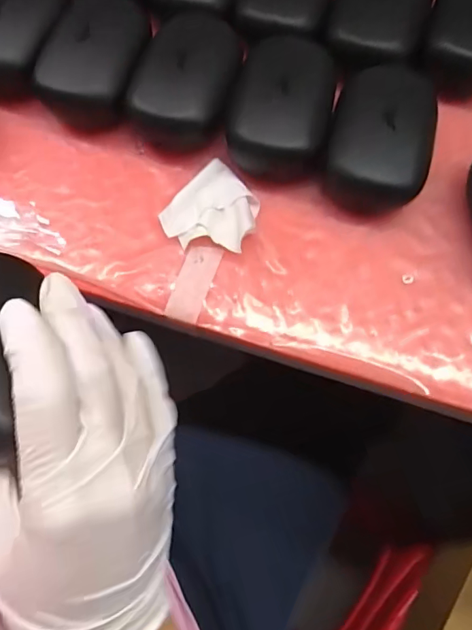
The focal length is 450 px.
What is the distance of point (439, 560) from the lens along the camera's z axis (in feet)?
1.60

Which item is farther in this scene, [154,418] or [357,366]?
[357,366]

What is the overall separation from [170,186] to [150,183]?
13 millimetres

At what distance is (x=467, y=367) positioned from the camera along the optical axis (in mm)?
241

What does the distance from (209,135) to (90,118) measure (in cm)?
7.5

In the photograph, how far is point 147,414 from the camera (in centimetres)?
19.4

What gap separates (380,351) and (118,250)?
0.16 m

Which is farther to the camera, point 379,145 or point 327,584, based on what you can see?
point 327,584

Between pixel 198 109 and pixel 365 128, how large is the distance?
9.6 cm

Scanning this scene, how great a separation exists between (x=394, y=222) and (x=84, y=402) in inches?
7.71

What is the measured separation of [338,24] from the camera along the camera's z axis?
276 millimetres

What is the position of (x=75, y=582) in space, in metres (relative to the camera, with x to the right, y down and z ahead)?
(-0.055, 0.092, 0.156)

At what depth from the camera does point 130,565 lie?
0.555ft

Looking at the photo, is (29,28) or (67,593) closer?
(67,593)

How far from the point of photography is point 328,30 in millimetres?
276

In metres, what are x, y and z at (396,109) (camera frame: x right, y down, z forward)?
(0.088, -0.112, 0.249)

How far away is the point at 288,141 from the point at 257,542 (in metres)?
0.28

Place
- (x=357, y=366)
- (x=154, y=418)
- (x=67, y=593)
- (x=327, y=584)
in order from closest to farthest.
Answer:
(x=67, y=593) → (x=154, y=418) → (x=357, y=366) → (x=327, y=584)

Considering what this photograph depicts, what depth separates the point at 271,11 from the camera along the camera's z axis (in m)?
0.28

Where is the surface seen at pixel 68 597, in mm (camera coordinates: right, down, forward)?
(-58, 97, 156)

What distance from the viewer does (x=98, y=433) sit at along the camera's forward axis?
165 millimetres

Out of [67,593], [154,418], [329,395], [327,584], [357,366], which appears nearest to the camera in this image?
[67,593]

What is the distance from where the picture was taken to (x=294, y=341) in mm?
247
